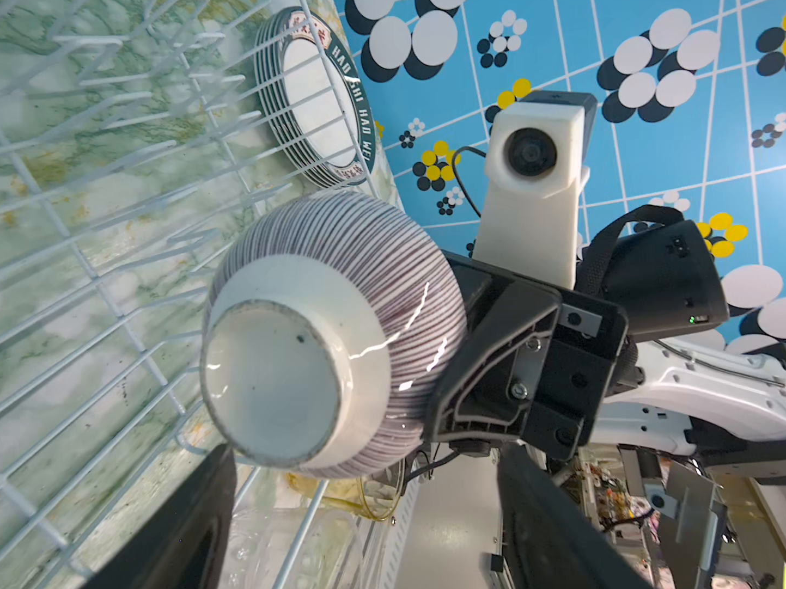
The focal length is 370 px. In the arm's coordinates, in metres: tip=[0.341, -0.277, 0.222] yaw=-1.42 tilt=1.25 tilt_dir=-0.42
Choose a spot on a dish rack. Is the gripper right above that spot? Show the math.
Dish rack: at (24, 246)
Where the gripper would land: (298, 461)
Gap right in the image ≈ -0.033 m
Gap up in the image ≈ 0.098 m
Image right, in the arm's axes = (cos(yaw), sin(yaw)) = (cos(-1.42), sin(-1.42)) = (0.150, -0.989)
Image up, in the arm's axes = (-sin(yaw), cos(yaw)) = (0.989, 0.150)
Move = gap right * image right + gap up * image up = -0.033 * (0.150, -0.989) + 0.098 * (0.989, 0.150) = (0.092, 0.047) m
Goal = tip + move = (0.341, -0.277) + (0.092, 0.047) = (0.433, -0.230) m
Length of the move = sqrt(0.092^2 + 0.047^2) = 0.103 m
Lined up (within 0.02 m)? 0.103 >= 0.02, so no
